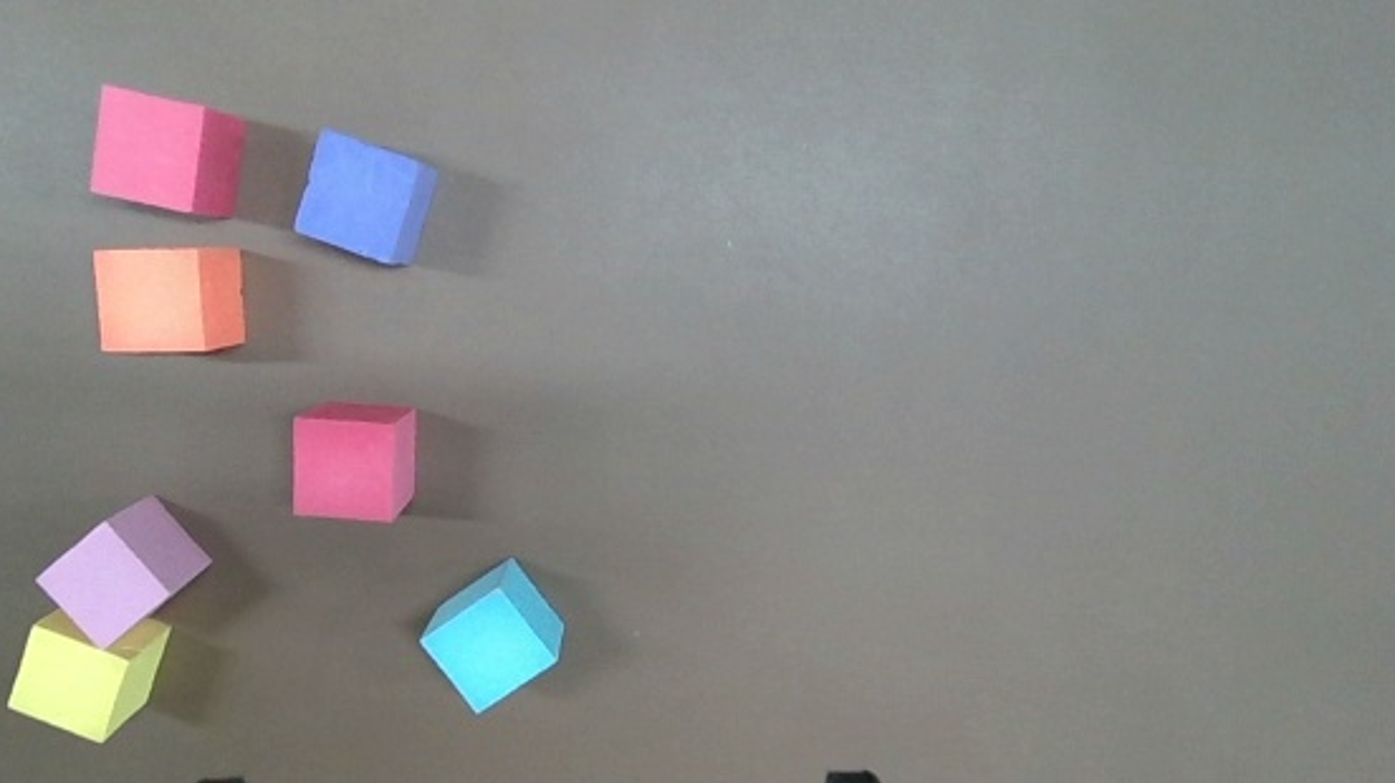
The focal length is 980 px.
- Which edge should a side-to-side scan start from, left or right, if the light-blue cube at pixel (494,635) is meant to come after the purple cube at pixel (135,559)?
= left
- If the yellow cube at pixel (84,690) shifted slightly left in the frame, would the horizontal distance between the yellow cube at pixel (84,690) and the light-blue cube at pixel (494,635) shrink?
= no
- With columns numbered from the left edge, is the column shift that would bring the purple cube at pixel (135,559) to the centre negative or positive?
= positive
- If you pan a magnifier upward starting at the photo's bottom edge, which of the yellow cube at pixel (84,690) or the pink cube at pixel (163,150) does it pass over first?
= the yellow cube
